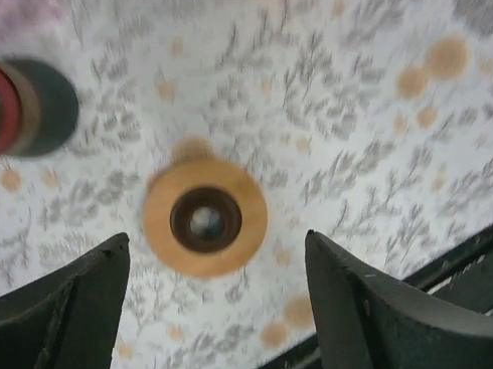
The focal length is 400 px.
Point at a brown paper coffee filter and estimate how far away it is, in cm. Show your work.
Position in the image: (196, 186)
Edge pixels: (144, 217), (267, 217)
Size in pixels = 267 − 144 = 123 px
True size ≈ 11.9 cm
Depth = focal length × true size / size in pixels = 400 × 11.9 / 123 = 38.7 cm
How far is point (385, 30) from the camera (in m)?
0.369
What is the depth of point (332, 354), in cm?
11.0
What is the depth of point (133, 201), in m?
0.385
